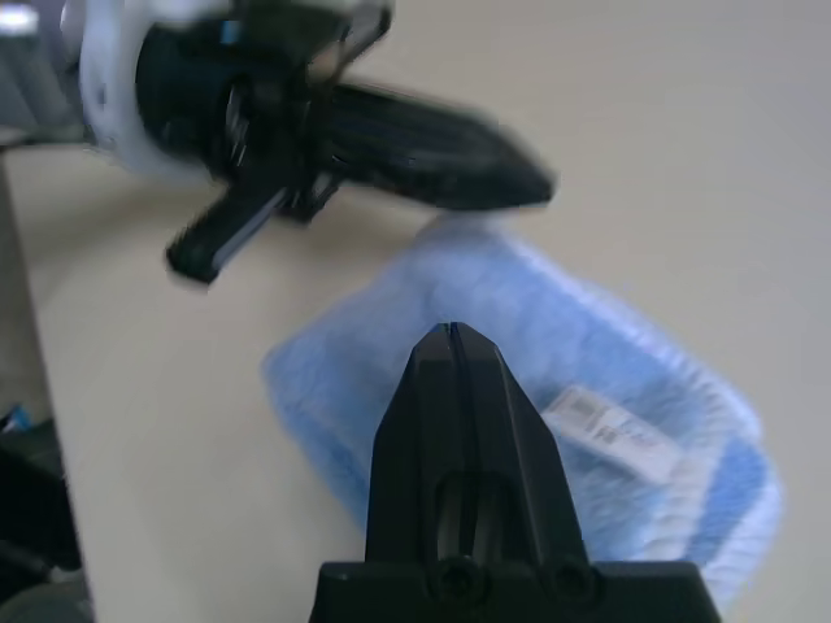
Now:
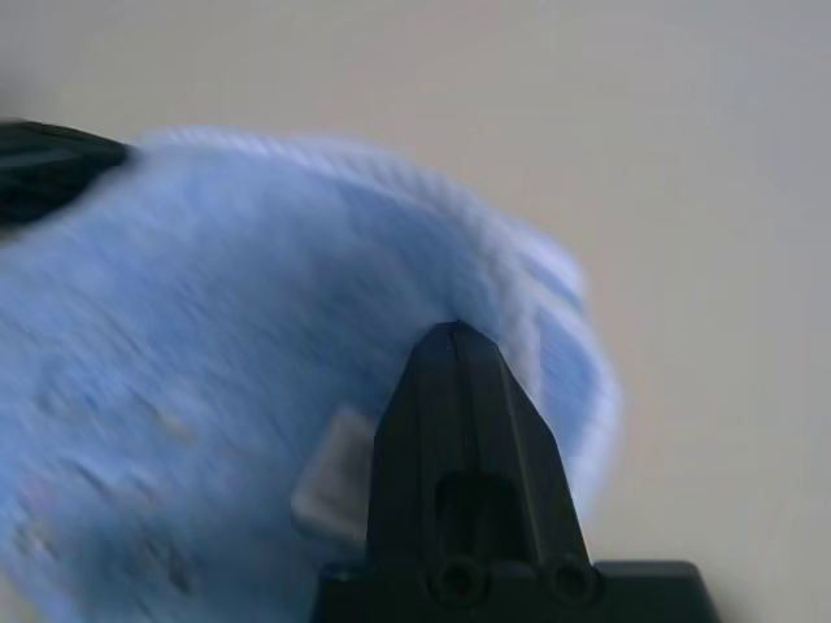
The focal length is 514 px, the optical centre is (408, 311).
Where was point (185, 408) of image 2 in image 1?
hidden
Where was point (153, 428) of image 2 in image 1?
hidden
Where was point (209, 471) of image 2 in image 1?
hidden
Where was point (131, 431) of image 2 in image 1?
hidden
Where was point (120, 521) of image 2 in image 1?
hidden
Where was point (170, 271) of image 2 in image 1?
hidden
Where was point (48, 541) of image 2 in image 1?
hidden
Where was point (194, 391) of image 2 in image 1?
hidden
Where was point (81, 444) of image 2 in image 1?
hidden
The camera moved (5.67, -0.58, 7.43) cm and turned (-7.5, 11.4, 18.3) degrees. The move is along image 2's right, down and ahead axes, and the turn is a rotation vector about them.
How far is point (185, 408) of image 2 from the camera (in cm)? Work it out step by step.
Match in image 1: hidden, so can't triangulate
Depth ≈ 13.0 cm
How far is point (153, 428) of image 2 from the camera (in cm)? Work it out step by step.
Match in image 1: hidden, so can't triangulate
Depth ≈ 12.9 cm
